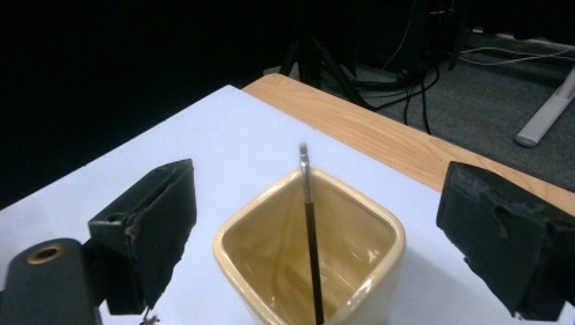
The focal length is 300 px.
When the spot at pixel [296, 61] and the cup at [281, 247] are compared by camera distance, the farther is the spot at pixel [296, 61].
In this image, the spot at pixel [280, 218] is behind the spot at pixel [395, 224] by roughly 0.046 metres.
Of the spot at pixel [444, 278] and the spot at pixel [368, 290], the more distant from the viewpoint is the spot at pixel [444, 278].
